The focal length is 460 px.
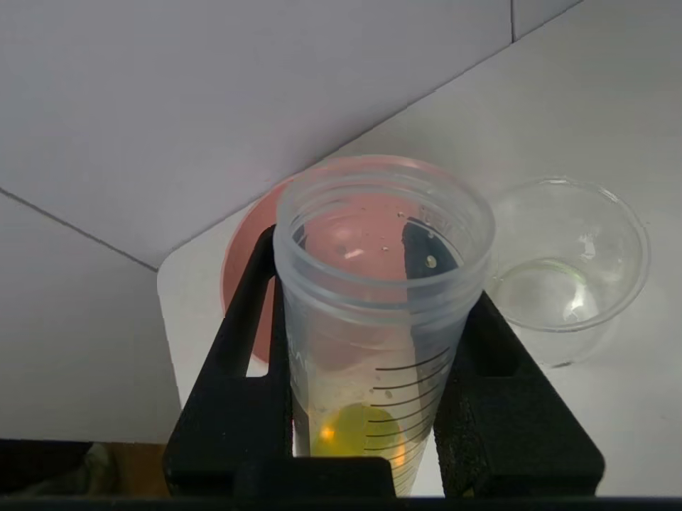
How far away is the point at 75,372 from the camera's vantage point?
0.572 m

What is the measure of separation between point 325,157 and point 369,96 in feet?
0.233

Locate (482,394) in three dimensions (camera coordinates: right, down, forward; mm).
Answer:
(23, 23, 76)

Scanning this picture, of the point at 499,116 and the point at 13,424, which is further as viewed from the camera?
the point at 13,424

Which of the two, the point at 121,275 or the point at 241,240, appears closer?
the point at 241,240

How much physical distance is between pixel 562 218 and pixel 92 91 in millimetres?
336

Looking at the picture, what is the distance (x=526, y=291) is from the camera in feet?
1.070

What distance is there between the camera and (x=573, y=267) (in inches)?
12.75

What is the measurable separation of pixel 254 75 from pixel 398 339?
0.976 feet

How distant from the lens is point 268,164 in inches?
16.16

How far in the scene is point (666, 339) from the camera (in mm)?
293

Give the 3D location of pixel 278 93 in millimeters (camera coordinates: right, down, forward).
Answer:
(-49, -126, 352)

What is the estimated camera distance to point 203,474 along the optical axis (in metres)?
0.062

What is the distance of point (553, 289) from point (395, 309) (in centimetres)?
27.7

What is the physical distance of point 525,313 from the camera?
321mm

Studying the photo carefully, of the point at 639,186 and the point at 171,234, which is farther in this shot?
the point at 171,234

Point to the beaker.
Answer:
(565, 267)

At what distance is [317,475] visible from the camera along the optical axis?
61mm
